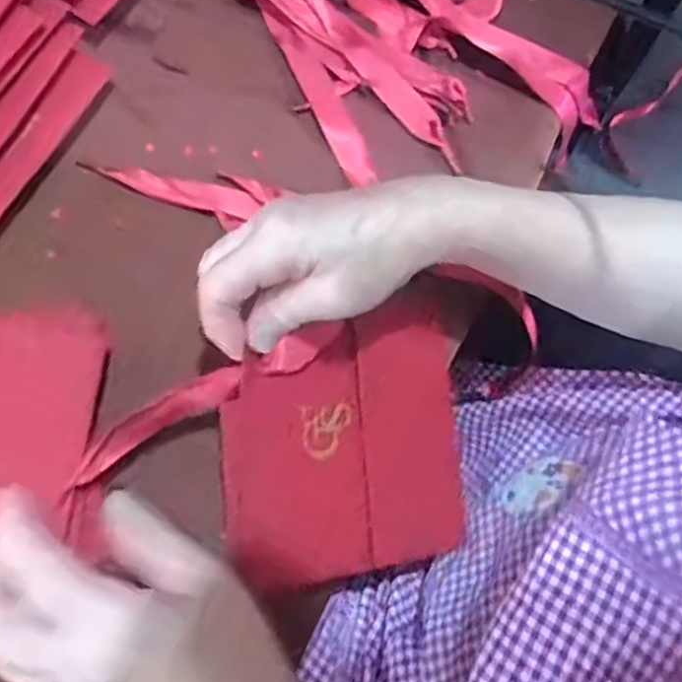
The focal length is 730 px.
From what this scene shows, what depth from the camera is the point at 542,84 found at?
471 millimetres

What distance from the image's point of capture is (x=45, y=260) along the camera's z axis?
427mm

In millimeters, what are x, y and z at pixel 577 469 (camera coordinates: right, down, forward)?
(130, 68, 408)

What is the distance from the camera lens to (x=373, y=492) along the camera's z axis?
0.396 meters

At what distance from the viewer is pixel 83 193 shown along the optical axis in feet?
1.451

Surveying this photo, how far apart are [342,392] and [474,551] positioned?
0.390ft

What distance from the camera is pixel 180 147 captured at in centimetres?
45.7

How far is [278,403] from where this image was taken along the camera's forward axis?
15.29 inches

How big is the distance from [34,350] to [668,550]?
1.059ft

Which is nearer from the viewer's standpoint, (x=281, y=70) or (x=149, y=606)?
(x=149, y=606)

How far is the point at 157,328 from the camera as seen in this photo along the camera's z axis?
0.406m

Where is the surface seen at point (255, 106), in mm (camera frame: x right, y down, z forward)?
(-56, -153, 458)

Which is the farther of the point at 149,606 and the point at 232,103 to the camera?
the point at 232,103

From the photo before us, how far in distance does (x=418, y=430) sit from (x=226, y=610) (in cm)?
15.1

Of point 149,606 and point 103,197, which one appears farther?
point 103,197

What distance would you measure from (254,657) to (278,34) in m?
0.366

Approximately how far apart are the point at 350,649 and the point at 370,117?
31.6 centimetres

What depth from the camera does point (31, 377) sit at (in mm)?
405

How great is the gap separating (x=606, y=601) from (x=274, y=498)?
6.44 inches

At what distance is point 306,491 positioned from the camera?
15.27 inches

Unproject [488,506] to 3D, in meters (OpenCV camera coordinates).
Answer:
(0.087, 0.093, 0.440)
